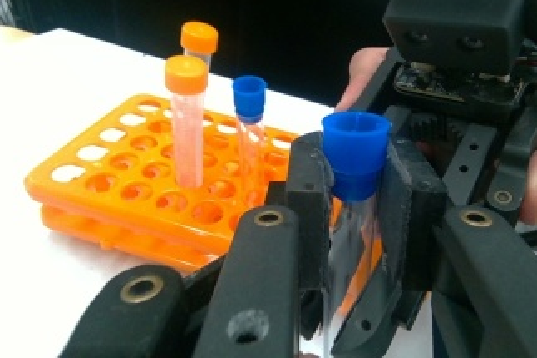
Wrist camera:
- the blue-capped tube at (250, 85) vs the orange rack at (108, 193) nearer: The blue-capped tube
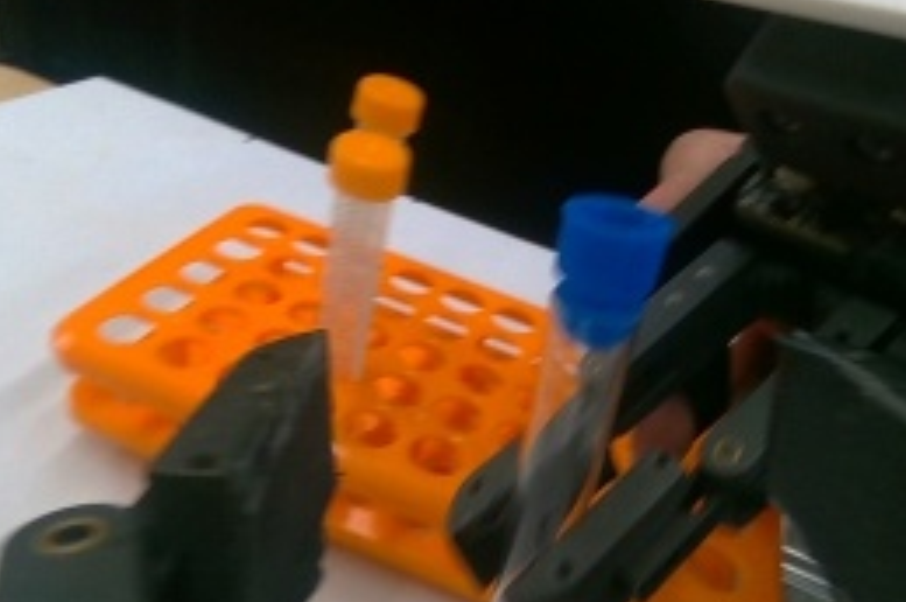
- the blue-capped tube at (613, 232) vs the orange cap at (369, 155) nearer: The blue-capped tube
